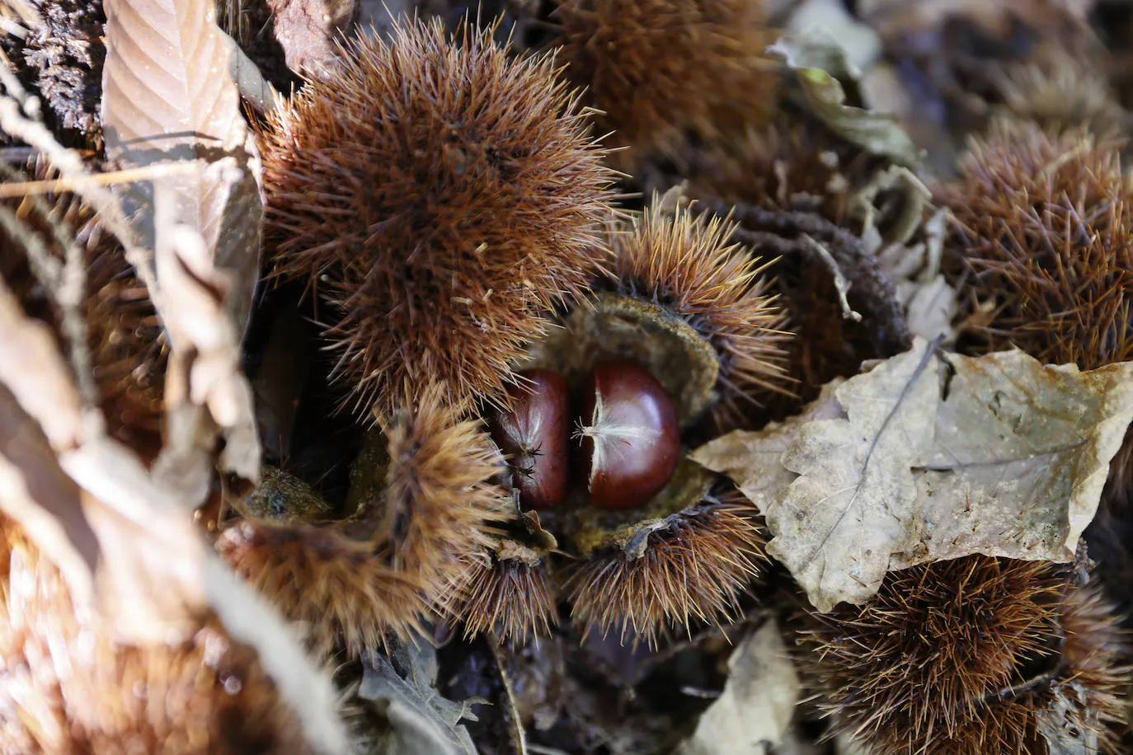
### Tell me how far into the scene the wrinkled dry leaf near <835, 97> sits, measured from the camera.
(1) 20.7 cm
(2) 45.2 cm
(1) 20.7 cm

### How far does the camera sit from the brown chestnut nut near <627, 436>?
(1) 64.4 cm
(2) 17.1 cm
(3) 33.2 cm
(2) 17.1 cm

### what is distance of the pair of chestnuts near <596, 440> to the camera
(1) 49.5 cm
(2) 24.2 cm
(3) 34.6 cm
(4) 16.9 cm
(4) 16.9 cm

